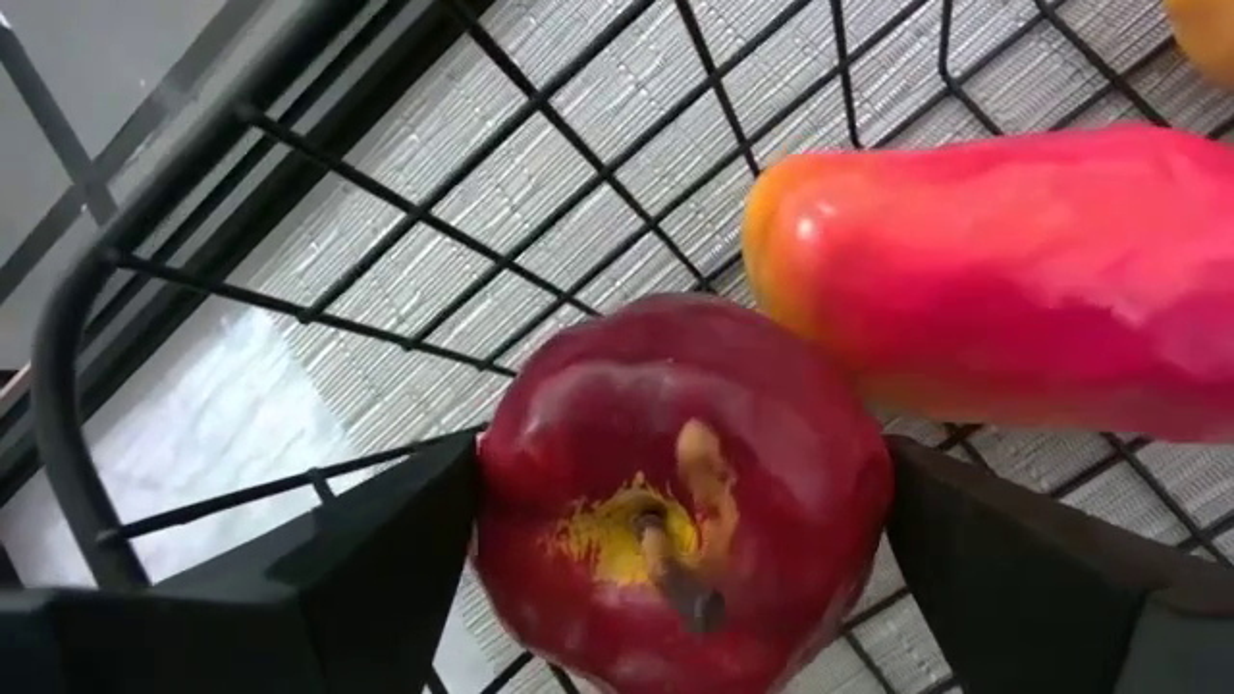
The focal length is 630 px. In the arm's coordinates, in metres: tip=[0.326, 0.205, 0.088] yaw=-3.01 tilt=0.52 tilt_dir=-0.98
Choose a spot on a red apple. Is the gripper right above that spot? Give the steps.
Red apple: pixel (673, 504)
Spot straight below the gripper: (680, 461)
Gap right in the image ≈ 0.002 m
Gap up in the image ≈ -0.004 m
Image right, in the arm's axes = (cos(yaw), sin(yaw)) = (cos(-3.01), sin(-3.01)) = (-0.991, -0.131)
Image up, in the arm's axes = (-sin(yaw), cos(yaw)) = (0.131, -0.991)
Move = gap right · image right + gap up · image up = 0.002 · (-0.991, -0.131) + (-0.004) · (0.131, -0.991) = (-0.003, 0.004) m
Target = tip + move = (0.326, 0.205) + (-0.003, 0.004) = (0.323, 0.209) m
Distance to move = √((-0.003)² + 0.004²) = 0.005 m
Lined up (within 0.02 m)? 0.005 < 0.02, so yes
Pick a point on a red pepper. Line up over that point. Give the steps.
Red pepper: pixel (1020, 270)
Spot straight below the gripper: (680, 461)
Gap right in the image ≈ 0.058 m
Gap up in the image ≈ 0.033 m
Image right, in the arm's axes = (cos(yaw), sin(yaw)) = (cos(-3.01), sin(-3.01)) = (-0.991, -0.131)
Image up, in the arm's axes = (-sin(yaw), cos(yaw)) = (0.131, -0.991)
Move = gap right · image right + gap up · image up = 0.058 · (-0.991, -0.131) + 0.033 · (0.131, -0.991) = (-0.053, -0.040) m
Target = tip + move = (0.326, 0.205) + (-0.053, -0.040) = (0.273, 0.165) m
Distance to move = √((-0.053)² + (-0.040)²) = 0.066 m
Lined up already (within 0.02 m)? 0.066 ≥ 0.02, so no
